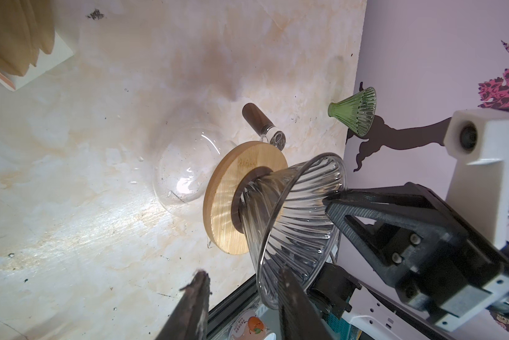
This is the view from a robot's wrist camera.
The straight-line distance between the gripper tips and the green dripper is 44 centimeters.
